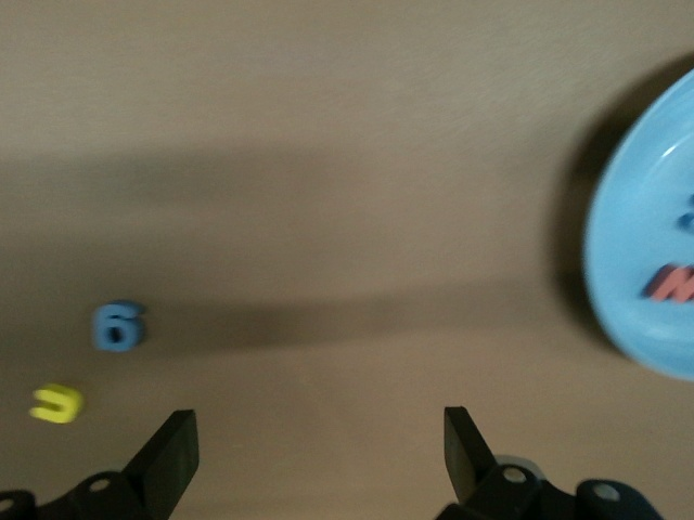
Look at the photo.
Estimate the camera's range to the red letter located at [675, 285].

The depth is 255 mm.

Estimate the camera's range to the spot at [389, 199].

The depth is 247 mm.

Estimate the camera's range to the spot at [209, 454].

The depth is 297 mm.

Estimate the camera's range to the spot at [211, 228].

The depth is 249 mm.

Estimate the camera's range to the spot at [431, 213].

The depth is 250 mm.

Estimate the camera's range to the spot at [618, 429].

The depth is 299 mm.

